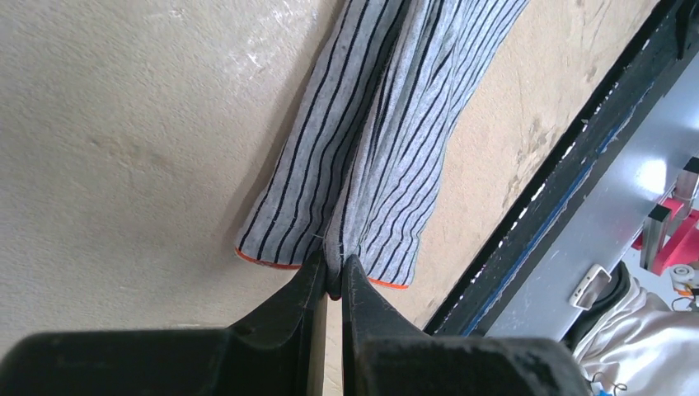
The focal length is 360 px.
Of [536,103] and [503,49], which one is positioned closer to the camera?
[503,49]

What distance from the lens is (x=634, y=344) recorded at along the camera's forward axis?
36.65 inches

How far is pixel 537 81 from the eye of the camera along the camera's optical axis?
23.4 cm

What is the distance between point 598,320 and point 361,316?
1.065 meters

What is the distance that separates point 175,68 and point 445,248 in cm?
21.2

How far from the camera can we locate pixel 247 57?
116 mm

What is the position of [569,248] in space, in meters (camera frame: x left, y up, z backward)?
(-0.271, -0.062, -0.445)

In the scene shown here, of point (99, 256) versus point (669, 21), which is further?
point (669, 21)

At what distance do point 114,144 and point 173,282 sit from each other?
59 millimetres

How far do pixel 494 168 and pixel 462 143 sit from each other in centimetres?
5.3

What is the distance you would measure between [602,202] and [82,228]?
1.691ft

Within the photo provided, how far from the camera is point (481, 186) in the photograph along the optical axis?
0.830 feet

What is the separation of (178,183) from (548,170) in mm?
303

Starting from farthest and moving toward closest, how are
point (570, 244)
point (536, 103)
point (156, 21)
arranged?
point (570, 244) > point (536, 103) > point (156, 21)

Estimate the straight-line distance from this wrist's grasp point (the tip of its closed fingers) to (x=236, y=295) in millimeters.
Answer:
51

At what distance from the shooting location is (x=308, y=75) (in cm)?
13.2

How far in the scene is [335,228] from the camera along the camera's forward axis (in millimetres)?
137

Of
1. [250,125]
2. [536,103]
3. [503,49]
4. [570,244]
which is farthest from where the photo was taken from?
[570,244]

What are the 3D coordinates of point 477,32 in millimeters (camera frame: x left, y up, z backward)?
(-58, 78, -166)

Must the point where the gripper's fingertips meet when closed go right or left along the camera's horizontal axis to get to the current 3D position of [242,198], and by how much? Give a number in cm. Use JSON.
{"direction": "left", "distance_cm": 3.6}

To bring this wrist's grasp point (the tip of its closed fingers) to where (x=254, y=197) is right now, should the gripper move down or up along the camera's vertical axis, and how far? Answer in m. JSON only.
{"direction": "up", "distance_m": 0.025}

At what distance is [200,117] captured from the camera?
11.6cm

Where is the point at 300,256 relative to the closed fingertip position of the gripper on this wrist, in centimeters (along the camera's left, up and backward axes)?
(1.6, 0.0, -0.8)

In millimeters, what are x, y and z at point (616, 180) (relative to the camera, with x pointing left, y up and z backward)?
(-325, 24, -435)

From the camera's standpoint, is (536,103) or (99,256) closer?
(99,256)

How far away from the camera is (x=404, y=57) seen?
0.135m

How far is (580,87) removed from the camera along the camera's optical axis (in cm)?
27.8
